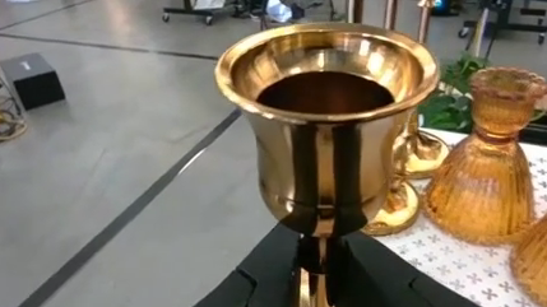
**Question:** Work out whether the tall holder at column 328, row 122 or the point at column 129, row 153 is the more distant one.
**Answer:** The point at column 129, row 153, I'd say.

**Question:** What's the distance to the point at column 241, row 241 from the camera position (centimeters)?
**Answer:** 165.7 centimeters or so.

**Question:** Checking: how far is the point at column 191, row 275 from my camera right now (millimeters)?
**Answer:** I'd estimate 1523 millimeters.

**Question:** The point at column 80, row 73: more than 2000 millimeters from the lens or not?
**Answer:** Yes

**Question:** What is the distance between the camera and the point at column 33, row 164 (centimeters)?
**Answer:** The camera is 221.3 centimeters from the point at column 33, row 164.

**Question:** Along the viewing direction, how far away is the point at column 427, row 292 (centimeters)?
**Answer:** 6.5 centimeters from the camera.

